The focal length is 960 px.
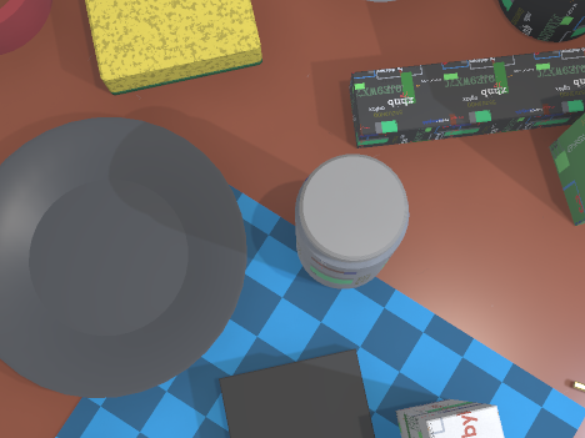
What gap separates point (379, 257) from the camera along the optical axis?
1.795ft

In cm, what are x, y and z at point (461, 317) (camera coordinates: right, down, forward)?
(11.9, 7.0, 67.4)

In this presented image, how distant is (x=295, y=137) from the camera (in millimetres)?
697

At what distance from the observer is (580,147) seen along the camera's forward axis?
62.9cm

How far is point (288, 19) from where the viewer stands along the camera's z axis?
0.71m

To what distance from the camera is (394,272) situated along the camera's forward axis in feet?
2.23

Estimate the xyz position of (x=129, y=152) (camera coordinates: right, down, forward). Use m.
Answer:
(-0.115, -0.047, 0.683)

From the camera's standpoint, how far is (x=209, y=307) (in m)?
0.66

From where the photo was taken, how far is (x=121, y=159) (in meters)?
0.68

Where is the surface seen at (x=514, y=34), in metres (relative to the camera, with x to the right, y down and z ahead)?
(0.165, -0.138, 0.708)

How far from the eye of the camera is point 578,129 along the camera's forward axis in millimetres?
624

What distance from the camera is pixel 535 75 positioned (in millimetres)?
662
